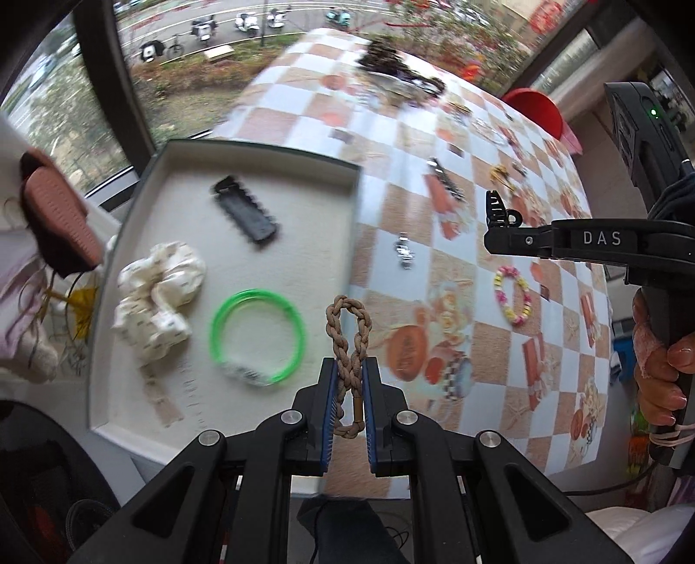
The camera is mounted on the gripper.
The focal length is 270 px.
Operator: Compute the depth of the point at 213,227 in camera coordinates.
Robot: 0.221 meters
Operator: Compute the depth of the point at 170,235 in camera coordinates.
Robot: 0.208 meters
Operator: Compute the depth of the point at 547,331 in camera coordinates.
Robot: 0.302 meters
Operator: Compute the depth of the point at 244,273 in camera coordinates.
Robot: 0.219 meters
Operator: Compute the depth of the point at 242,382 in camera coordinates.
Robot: 0.199 meters
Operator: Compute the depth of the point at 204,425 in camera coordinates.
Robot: 0.181 meters
